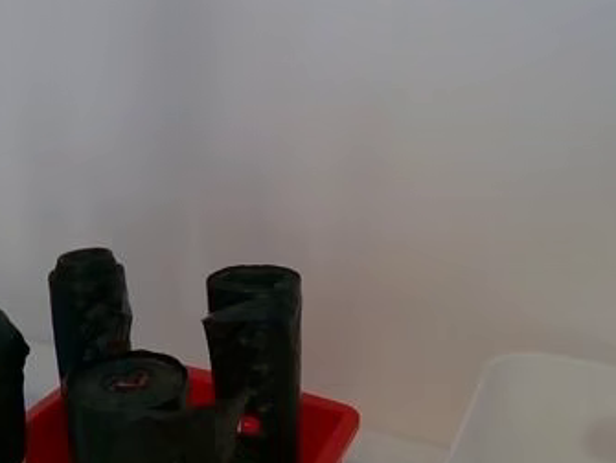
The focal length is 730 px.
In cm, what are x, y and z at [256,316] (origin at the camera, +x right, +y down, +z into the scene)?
(-2.4, 4.1, 34.0)

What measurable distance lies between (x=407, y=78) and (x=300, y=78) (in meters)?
0.069

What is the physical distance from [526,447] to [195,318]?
26.9 centimetres

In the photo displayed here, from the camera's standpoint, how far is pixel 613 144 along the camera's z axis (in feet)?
1.359

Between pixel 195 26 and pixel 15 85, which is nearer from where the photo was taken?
pixel 195 26

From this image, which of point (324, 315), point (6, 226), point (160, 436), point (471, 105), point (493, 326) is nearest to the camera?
point (160, 436)

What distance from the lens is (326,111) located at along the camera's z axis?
1.546 ft

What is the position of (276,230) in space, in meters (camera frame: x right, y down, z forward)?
(-0.022, 0.000, 0.511)

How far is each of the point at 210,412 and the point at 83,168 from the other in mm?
351

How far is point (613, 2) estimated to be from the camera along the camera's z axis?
0.394 meters

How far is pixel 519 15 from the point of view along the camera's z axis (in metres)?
0.413

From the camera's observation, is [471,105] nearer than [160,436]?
No

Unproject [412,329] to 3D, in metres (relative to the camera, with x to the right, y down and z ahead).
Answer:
(0.071, 0.068, 0.497)

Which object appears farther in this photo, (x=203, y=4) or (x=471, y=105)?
(x=203, y=4)

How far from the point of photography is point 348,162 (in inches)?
18.79

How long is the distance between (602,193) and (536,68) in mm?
80

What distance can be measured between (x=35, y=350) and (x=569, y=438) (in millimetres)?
434

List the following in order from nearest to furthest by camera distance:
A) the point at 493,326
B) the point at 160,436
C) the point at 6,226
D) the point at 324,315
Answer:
the point at 160,436, the point at 493,326, the point at 324,315, the point at 6,226

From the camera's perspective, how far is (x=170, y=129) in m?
0.517

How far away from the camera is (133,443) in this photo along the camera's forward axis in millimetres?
241

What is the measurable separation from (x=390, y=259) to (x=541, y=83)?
0.143 m

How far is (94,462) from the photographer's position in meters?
0.245

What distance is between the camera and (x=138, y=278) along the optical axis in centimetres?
56.8
